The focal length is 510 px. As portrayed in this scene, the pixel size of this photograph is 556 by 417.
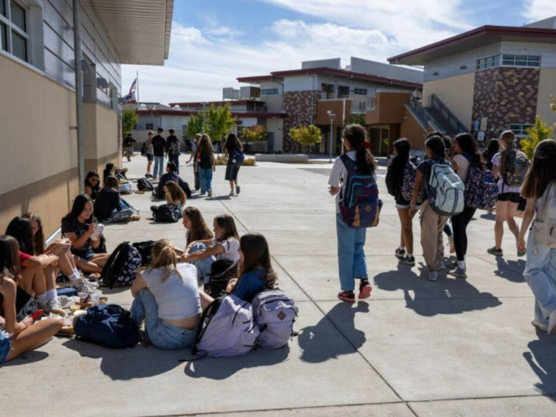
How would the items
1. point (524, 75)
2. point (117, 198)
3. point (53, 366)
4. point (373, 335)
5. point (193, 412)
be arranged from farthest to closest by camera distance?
1. point (524, 75)
2. point (117, 198)
3. point (373, 335)
4. point (53, 366)
5. point (193, 412)

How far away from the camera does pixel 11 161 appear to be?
577 cm

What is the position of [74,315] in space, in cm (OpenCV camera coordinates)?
(-179, 94, 458)

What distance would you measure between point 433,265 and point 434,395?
2969mm

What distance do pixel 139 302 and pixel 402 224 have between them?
3.93 meters

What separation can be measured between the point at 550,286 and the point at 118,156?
1680 centimetres

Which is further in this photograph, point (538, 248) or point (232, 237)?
point (232, 237)

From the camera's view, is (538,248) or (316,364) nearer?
(316,364)

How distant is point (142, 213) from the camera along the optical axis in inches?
409

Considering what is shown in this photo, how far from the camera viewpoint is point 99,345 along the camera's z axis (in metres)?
4.11

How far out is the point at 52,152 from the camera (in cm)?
790

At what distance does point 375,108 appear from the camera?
44.2 m

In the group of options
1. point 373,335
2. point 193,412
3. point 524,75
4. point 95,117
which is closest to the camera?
point 193,412

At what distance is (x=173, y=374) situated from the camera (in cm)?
364

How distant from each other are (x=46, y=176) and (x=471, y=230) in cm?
742

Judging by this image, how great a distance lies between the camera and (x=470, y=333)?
4.53 meters

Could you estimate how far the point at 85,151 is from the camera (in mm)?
11516

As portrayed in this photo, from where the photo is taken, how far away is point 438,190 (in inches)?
227

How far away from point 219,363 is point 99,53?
41.0ft

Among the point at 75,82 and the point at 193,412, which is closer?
the point at 193,412

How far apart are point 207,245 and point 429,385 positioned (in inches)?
109

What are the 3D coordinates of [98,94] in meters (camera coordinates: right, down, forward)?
(-4.69, -2.99, 13.48)

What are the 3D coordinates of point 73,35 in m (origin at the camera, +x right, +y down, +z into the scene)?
(-3.98, -3.37, 10.04)
